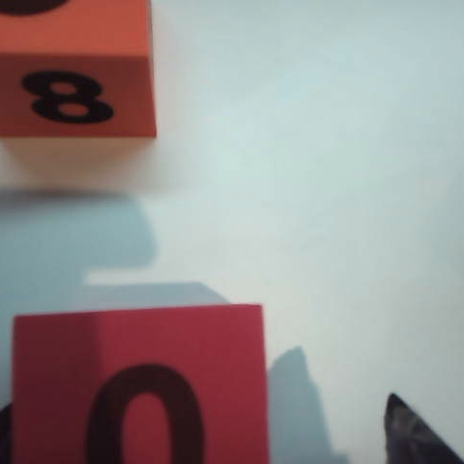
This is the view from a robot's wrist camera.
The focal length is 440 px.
Distance from the jaw tips to the orange block at <43, 68> along the approach axis? A rough figure will do. Answer: About 44 mm.
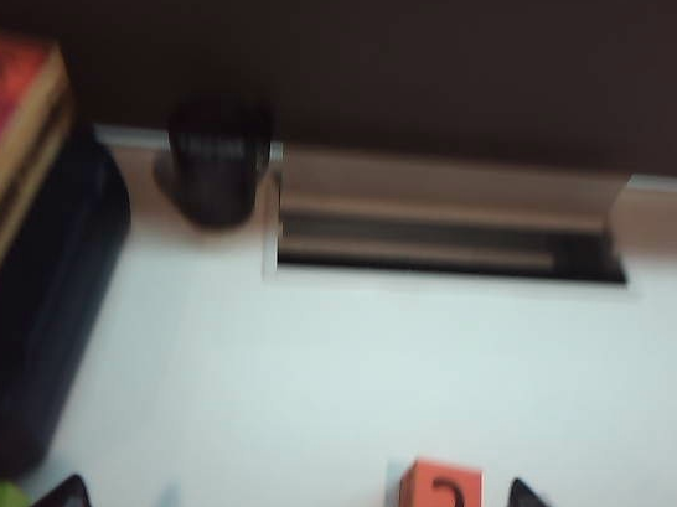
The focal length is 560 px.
Distance from the jaw tips to the orange block at <440, 503> along the approach axis? A rough figure will do. Answer: About 209 mm.
